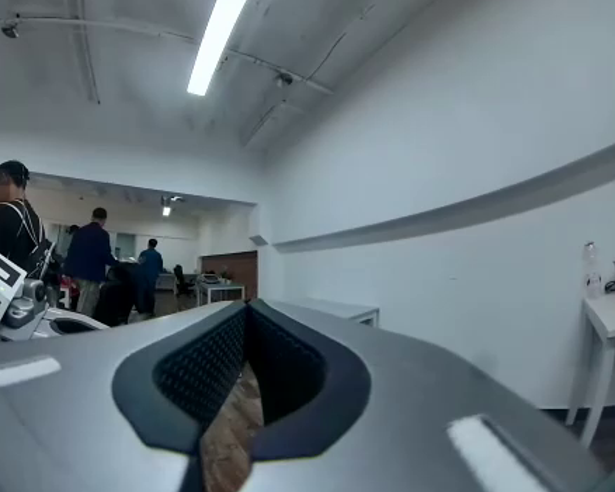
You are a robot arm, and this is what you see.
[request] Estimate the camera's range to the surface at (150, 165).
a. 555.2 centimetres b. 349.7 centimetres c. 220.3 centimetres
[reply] c
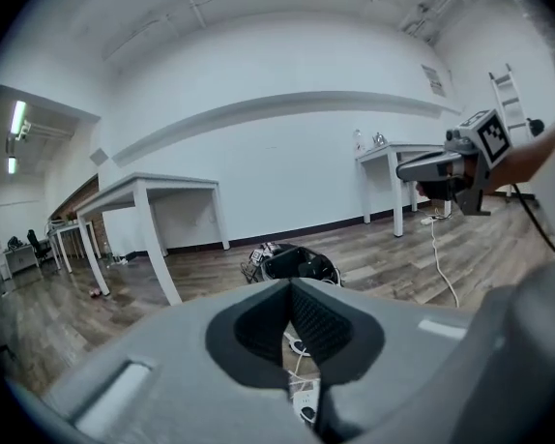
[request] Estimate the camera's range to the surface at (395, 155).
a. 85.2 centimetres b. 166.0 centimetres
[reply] a
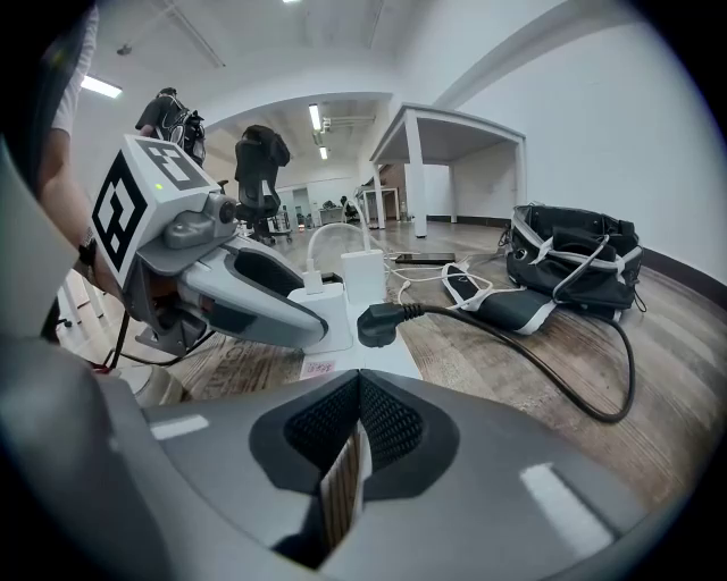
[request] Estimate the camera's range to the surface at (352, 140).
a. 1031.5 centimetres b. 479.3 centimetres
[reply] b
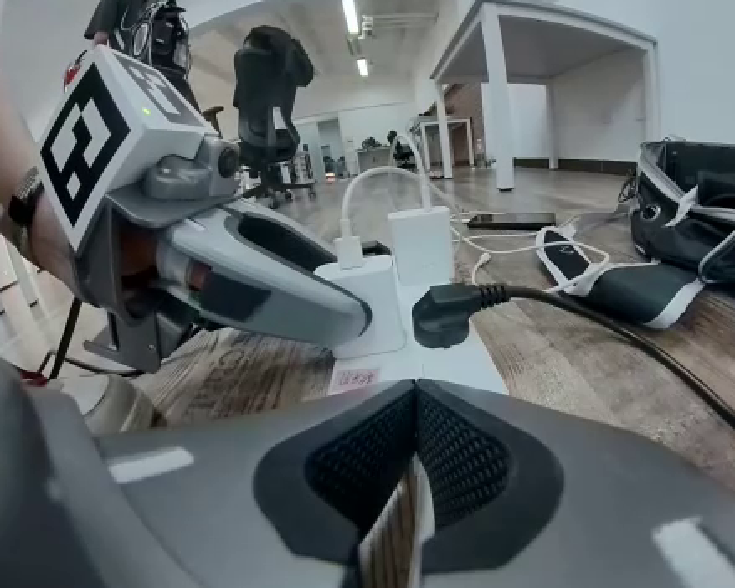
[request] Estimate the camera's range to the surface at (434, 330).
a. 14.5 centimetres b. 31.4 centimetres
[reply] a
